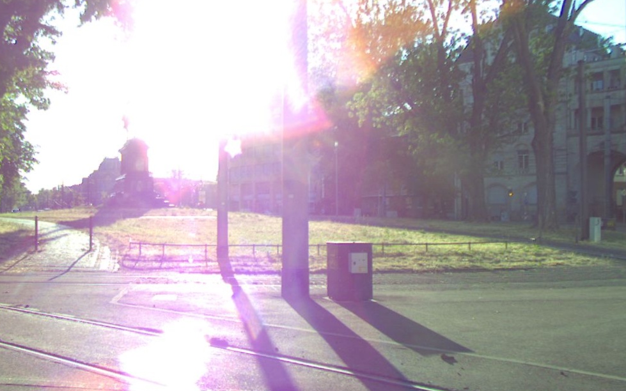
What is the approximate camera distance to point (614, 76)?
79.6 m

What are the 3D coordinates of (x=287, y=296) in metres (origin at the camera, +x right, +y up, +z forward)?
(-0.42, -1.53, 10.03)

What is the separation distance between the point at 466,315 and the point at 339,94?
51473 mm

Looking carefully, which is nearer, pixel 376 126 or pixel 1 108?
pixel 1 108

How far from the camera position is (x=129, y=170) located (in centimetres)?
5267

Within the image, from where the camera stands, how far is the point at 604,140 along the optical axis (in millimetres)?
78044

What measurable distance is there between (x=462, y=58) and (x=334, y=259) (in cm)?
2723

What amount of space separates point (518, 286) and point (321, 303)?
5126 mm

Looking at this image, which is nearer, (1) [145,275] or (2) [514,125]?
(1) [145,275]

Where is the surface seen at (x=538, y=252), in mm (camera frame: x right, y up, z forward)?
(6571, -1667, 20893)

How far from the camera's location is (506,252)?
66.5ft

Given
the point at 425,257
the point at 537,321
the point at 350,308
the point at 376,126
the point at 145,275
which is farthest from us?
the point at 376,126

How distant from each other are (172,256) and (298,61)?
27.2ft

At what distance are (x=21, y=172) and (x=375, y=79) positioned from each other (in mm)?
46040

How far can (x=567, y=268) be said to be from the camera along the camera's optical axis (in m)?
18.1

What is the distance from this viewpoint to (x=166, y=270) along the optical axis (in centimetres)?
1489

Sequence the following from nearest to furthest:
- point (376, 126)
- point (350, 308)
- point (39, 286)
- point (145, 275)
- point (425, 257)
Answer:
point (350, 308) → point (39, 286) → point (145, 275) → point (425, 257) → point (376, 126)

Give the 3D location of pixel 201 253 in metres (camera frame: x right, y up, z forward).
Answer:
(-3.21, -1.64, 18.11)

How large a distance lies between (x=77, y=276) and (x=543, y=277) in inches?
416

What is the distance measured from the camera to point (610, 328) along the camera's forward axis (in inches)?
314

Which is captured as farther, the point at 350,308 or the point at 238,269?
the point at 238,269

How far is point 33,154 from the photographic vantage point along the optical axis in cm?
6504

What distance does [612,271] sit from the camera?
58.6 ft
